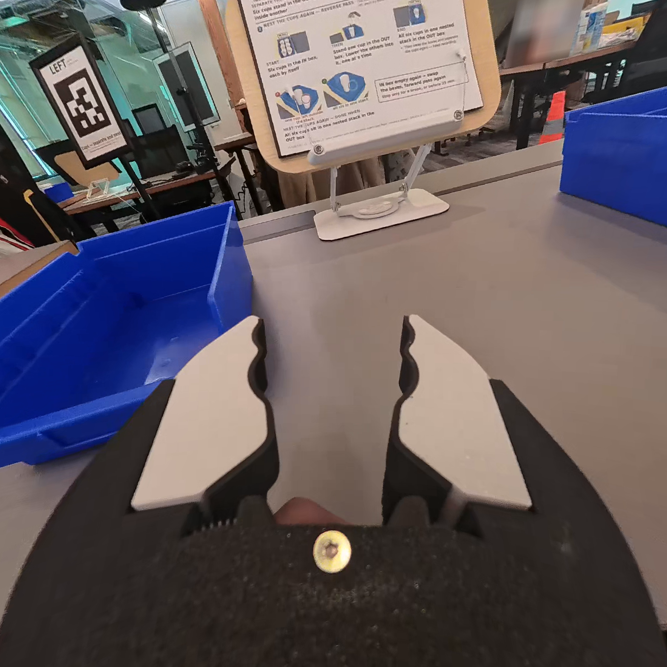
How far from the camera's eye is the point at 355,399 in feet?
0.776

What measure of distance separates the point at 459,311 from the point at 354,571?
281 millimetres

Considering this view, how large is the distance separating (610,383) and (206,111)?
2046mm

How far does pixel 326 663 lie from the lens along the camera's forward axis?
37mm

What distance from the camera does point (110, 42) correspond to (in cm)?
455.4

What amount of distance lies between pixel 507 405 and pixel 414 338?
37mm

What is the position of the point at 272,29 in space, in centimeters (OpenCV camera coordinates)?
(-7.8, -38.9, 40.2)

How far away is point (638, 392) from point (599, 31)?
299.1 centimetres

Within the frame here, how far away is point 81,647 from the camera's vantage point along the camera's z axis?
0.039m

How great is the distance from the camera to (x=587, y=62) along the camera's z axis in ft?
6.838

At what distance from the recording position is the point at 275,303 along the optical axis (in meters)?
0.383

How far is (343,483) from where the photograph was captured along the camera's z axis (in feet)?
0.611

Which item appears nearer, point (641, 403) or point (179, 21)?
point (641, 403)

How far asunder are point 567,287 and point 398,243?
22.1 centimetres

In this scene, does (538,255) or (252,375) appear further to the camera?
(538,255)

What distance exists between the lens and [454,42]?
1.350 feet

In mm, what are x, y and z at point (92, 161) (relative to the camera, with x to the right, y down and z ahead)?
(-864, -615, 1119)

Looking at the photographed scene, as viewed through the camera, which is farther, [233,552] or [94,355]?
[94,355]

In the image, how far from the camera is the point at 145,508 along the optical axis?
58 millimetres

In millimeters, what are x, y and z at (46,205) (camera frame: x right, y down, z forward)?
(-1012, -448, 1099)

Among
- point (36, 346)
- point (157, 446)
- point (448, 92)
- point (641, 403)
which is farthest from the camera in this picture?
point (448, 92)

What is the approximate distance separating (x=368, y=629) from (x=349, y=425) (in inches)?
7.09

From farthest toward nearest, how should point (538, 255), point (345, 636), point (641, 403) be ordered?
point (538, 255) → point (641, 403) → point (345, 636)
